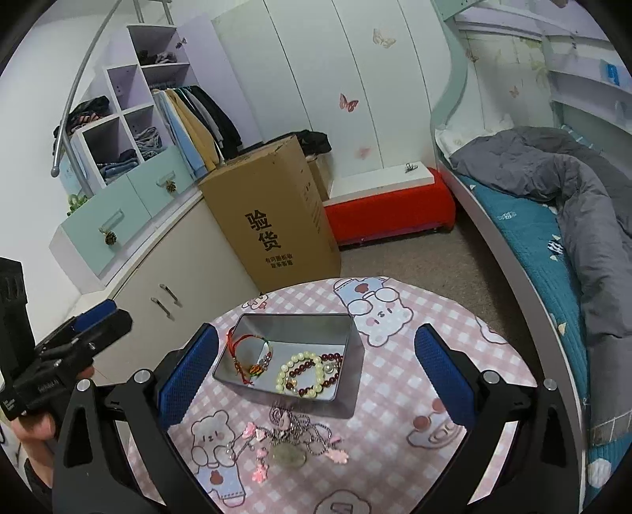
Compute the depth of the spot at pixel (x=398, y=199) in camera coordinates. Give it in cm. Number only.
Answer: 129.5
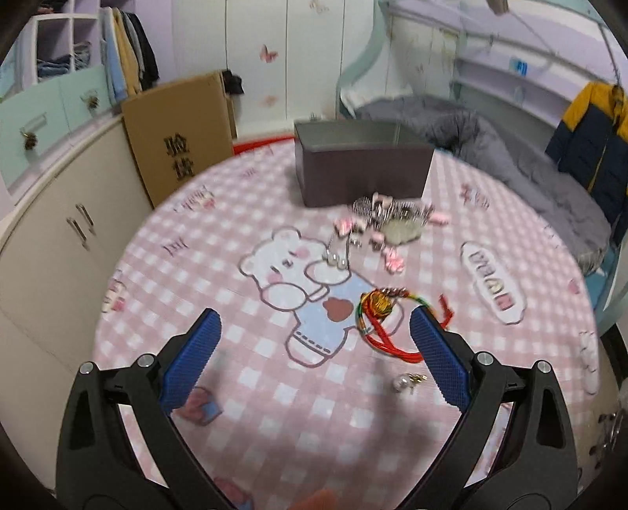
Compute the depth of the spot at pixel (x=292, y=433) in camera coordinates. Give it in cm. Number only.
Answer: 10.6
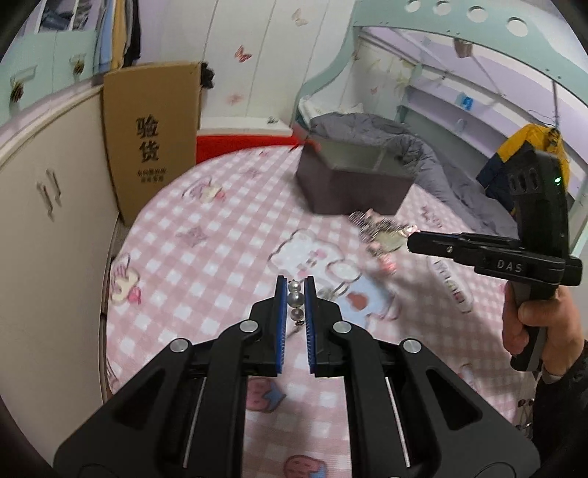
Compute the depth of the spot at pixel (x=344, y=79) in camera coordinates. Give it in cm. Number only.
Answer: 160.1
